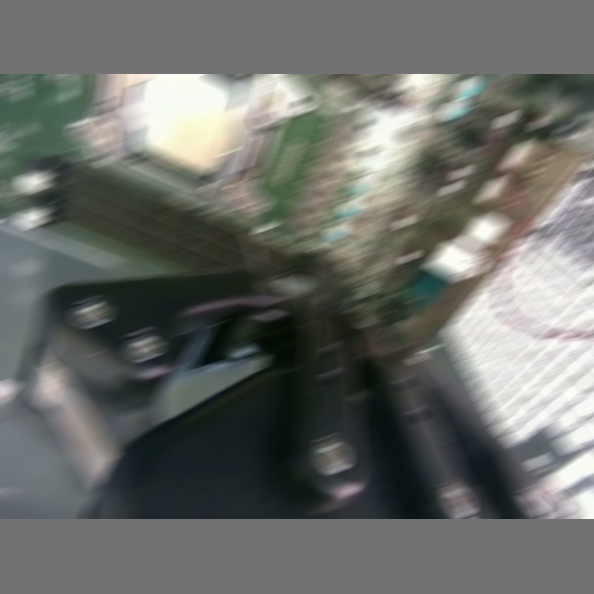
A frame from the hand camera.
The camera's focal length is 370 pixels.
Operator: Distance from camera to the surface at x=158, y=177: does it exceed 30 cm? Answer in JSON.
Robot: {"estimate": false}
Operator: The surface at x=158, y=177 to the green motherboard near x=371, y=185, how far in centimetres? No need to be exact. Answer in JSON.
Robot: {"estimate_cm": 11}
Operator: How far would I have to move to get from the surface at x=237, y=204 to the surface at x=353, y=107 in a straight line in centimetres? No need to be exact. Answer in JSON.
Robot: {"estimate_cm": 7}
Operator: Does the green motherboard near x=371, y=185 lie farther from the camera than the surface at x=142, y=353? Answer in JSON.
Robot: {"estimate": true}
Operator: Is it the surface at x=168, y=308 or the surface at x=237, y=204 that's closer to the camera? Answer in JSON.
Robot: {"estimate": "surface at x=168, y=308"}
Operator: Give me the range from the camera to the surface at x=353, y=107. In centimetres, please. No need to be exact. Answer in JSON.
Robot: {"estimate_cm": 17}
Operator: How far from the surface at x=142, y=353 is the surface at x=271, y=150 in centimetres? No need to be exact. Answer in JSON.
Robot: {"estimate_cm": 15}
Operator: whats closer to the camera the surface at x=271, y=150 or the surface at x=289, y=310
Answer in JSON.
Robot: {"estimate": "surface at x=289, y=310"}
